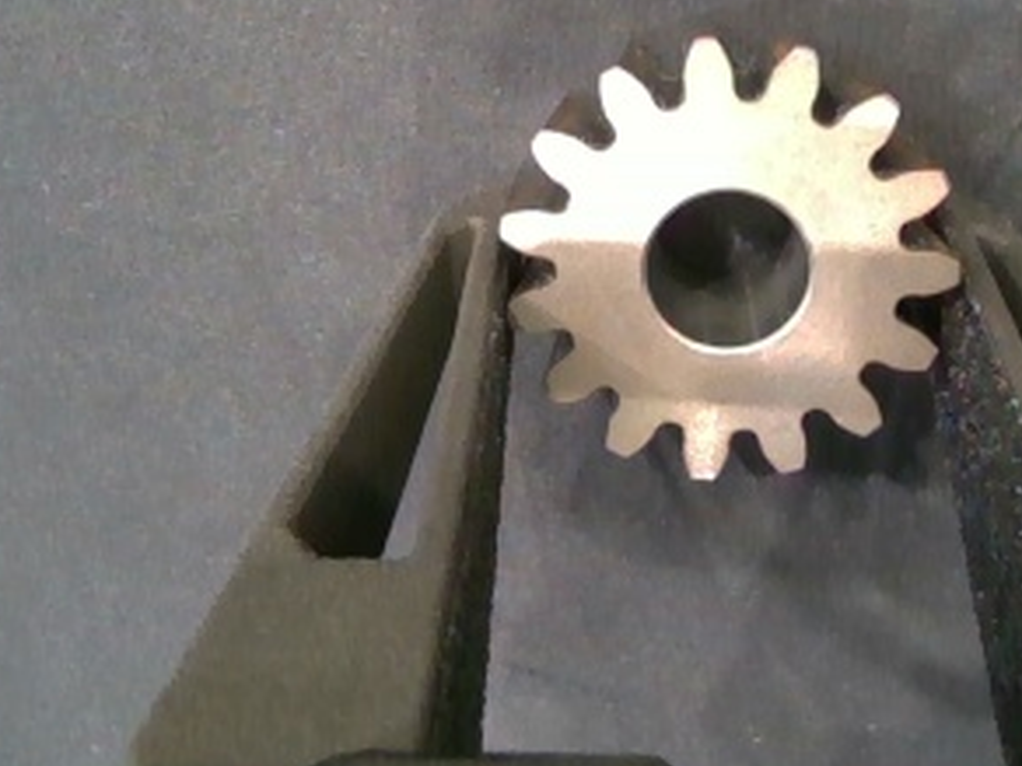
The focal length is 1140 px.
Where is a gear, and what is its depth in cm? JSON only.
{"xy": [740, 271], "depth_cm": 12.5}
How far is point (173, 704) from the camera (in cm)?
6.7
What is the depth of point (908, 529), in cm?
13.7
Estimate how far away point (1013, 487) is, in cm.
9.1
